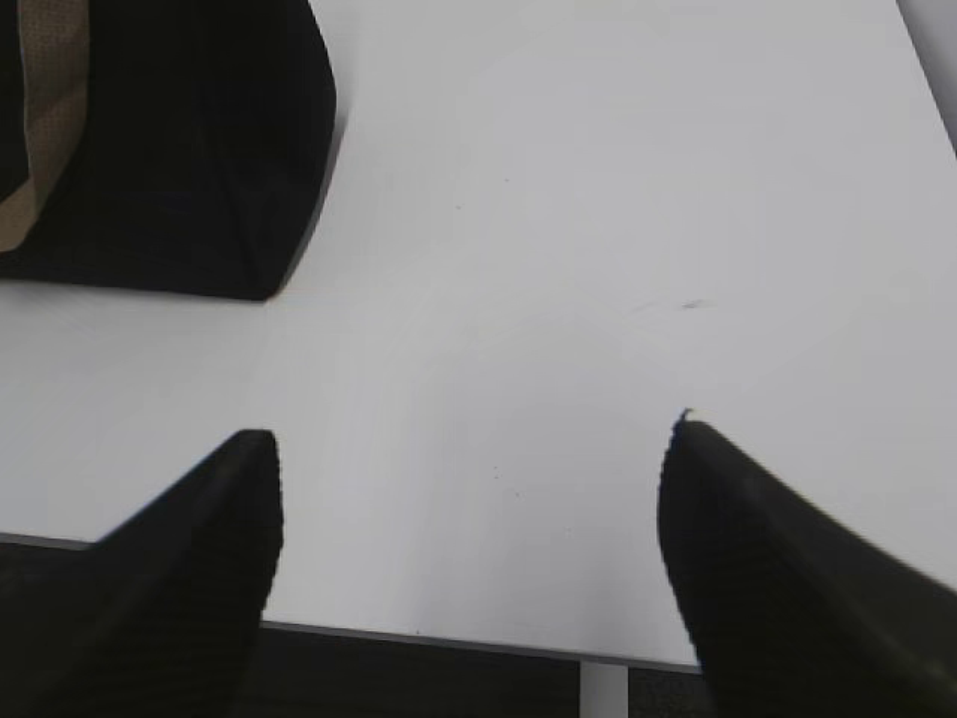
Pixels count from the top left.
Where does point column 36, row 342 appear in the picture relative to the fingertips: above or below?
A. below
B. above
B. above
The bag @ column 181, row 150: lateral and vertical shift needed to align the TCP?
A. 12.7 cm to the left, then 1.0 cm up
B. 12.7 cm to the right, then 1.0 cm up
A. 12.7 cm to the left, then 1.0 cm up
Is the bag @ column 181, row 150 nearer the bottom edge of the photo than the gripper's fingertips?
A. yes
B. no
B. no
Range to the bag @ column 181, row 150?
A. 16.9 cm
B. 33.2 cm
B. 33.2 cm
